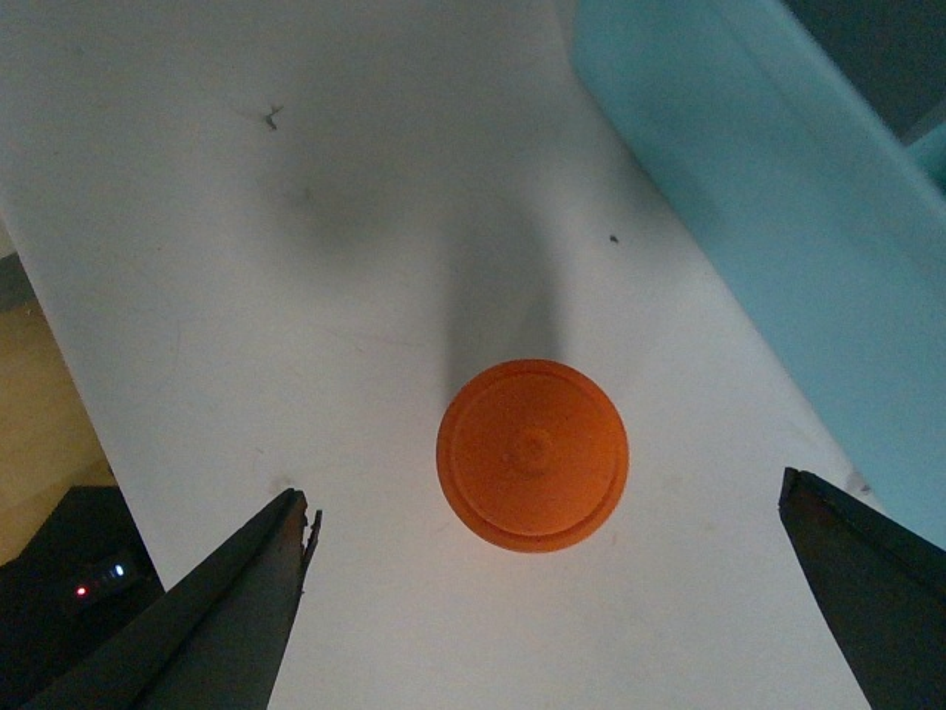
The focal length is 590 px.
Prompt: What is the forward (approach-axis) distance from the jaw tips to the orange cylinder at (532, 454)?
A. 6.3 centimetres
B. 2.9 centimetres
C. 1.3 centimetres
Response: B. 2.9 centimetres

